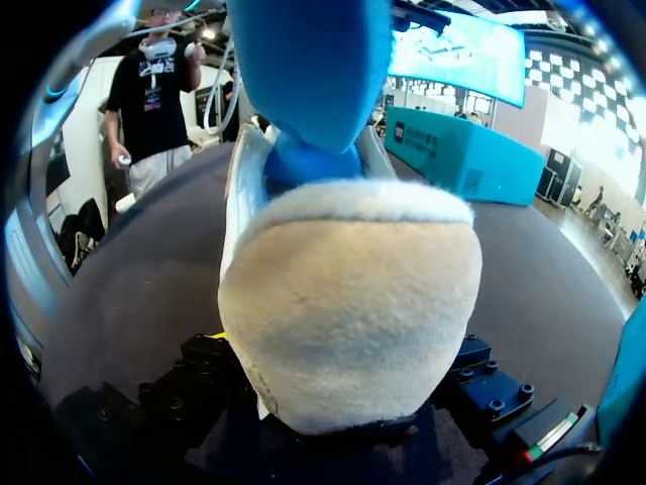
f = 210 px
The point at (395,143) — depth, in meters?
Around 0.511 meters

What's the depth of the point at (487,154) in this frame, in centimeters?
Around 27.3 centimeters

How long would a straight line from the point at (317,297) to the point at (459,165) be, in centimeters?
Around 35.7 centimeters

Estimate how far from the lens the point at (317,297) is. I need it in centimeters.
Around 4.2 centimeters

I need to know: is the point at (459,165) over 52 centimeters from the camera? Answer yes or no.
No

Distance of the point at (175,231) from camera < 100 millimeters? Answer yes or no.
No

